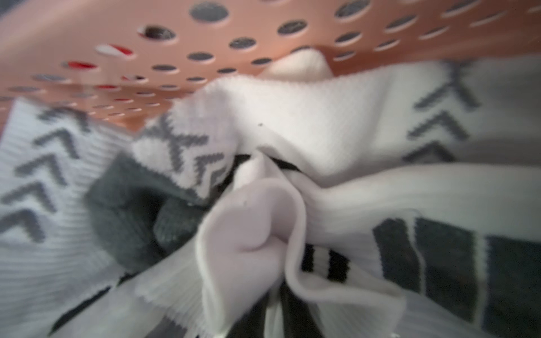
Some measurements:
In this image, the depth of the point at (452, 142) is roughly 2.4 in.
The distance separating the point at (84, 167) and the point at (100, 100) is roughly 1.7 in.
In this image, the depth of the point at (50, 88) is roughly 2.7 in.
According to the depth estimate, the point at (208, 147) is 2.4 in from the camera.
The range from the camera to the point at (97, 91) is 3.1 in.
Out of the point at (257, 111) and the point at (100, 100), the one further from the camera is the point at (100, 100).
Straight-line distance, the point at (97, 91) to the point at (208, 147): 2.4 in.
